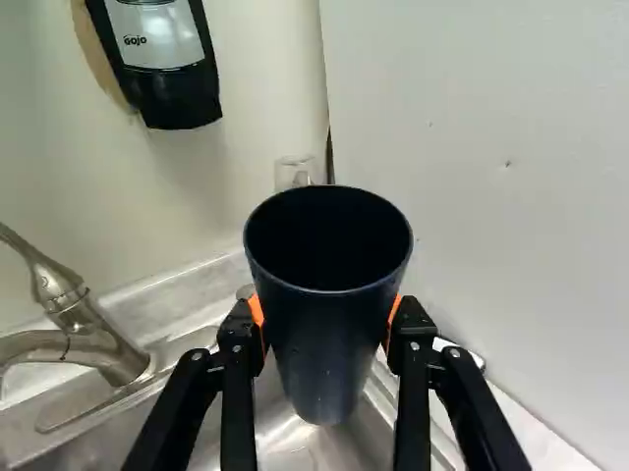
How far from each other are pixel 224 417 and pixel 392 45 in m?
0.348

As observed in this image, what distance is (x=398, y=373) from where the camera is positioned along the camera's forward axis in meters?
0.130

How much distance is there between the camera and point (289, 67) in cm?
38.2

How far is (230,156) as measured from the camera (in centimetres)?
39.9

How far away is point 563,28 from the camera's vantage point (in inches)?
5.57

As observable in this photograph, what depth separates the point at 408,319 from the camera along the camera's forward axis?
0.415ft

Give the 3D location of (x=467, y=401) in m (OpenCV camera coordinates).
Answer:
(0.060, 0.066, 0.097)

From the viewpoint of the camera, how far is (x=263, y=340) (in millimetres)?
147

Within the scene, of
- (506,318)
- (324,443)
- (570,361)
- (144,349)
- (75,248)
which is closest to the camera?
(570,361)

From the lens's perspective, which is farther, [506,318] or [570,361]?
[506,318]

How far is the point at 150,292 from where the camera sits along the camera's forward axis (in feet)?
1.308

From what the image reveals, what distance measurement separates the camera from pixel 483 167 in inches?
8.59

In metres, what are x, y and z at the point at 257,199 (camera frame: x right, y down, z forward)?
(-0.129, -0.088, 0.455)

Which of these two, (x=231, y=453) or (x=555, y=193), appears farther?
(x=555, y=193)

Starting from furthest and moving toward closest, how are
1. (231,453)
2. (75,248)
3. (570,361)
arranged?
1. (75,248)
2. (570,361)
3. (231,453)

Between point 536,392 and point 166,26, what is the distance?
54.4 centimetres

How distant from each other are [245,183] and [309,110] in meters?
0.178

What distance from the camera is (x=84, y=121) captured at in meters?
0.290

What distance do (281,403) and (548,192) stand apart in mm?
509

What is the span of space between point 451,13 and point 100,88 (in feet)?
1.314

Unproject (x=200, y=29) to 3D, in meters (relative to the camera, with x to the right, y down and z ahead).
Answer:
(-0.133, -0.233, 0.248)

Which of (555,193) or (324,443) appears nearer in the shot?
(555,193)

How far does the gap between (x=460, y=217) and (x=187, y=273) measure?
435 mm
